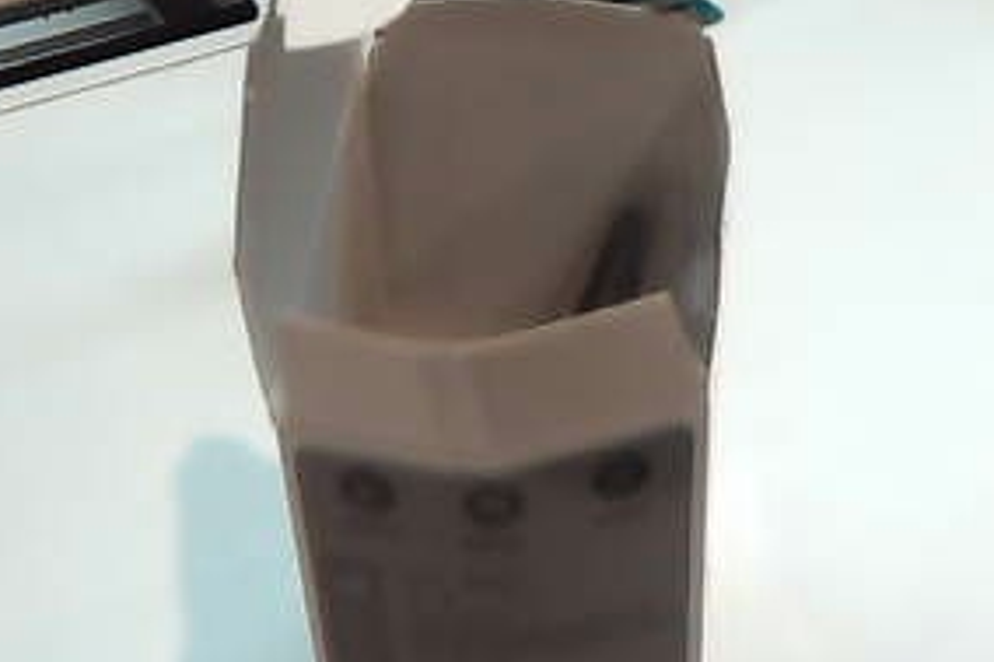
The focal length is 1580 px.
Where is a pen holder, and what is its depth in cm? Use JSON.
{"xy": [481, 222], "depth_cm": 40.2}
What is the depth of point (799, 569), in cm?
46.6
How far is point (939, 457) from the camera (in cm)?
50.3
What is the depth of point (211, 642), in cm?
43.7
